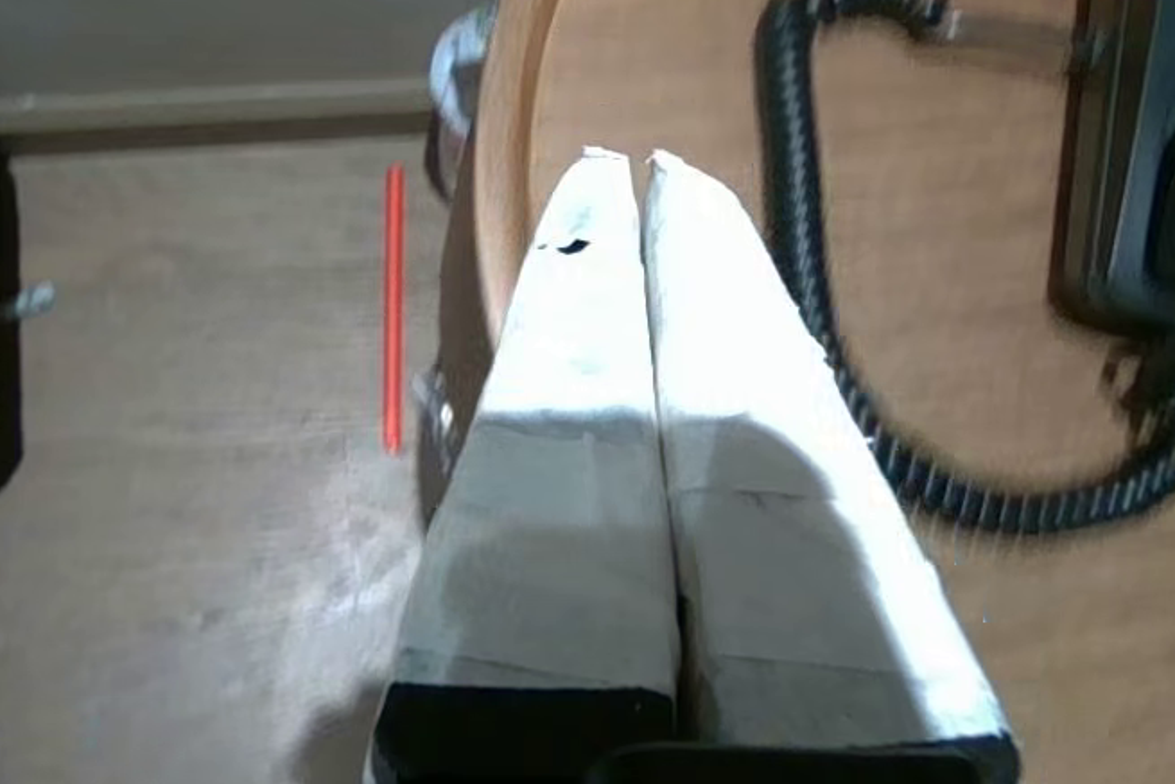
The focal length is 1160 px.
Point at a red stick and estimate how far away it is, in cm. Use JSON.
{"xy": [391, 219], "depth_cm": 94.4}
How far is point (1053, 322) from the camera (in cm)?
33.0
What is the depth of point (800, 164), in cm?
32.0
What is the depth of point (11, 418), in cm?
84.0
